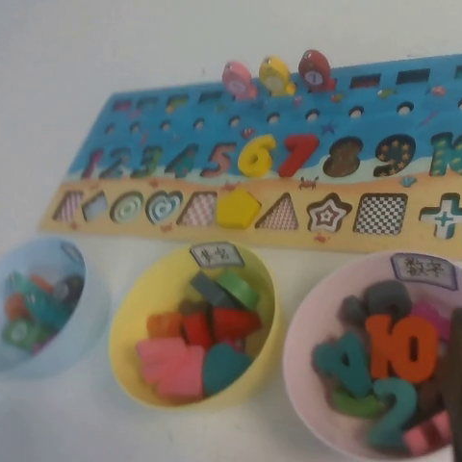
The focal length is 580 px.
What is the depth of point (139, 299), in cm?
42.1
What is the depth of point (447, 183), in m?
0.398
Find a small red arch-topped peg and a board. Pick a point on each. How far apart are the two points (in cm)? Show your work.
Small red arch-topped peg: at (314, 67), depth ≈ 47.5 cm
Board: at (447, 156), depth ≈ 40.9 cm
Gap across the image ≈ 11.9 cm
Depth gap = 47.5 − 40.9 = 6.6 cm
Distance = √(gap across the image² + depth gap²) = √(11.9² + 6.6²) = 13.6 cm
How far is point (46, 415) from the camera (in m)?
0.445
